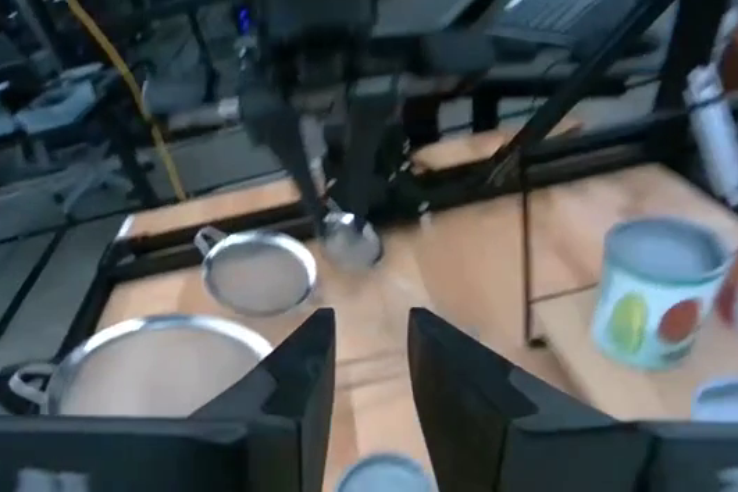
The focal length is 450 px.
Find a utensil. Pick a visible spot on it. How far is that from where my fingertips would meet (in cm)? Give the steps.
Where the fingertips would meet: at (369, 325), depth ≈ 11.0 cm
Utensil: at (260, 268), depth ≈ 49.5 cm
Ahead = object depth − fingertip depth = 49.5 − 11.0 = 38.5 cm
Right of the fingertips ≈ -8.4 cm
Down from the fingertips ≈ 0.5 cm
Distance = √(ahead² + right² + down²) = √(38.5² + (-8.4)² + 0.5²) = 39.4 cm
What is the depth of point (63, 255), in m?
2.460
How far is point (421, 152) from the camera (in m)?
0.701
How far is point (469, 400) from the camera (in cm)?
7.0
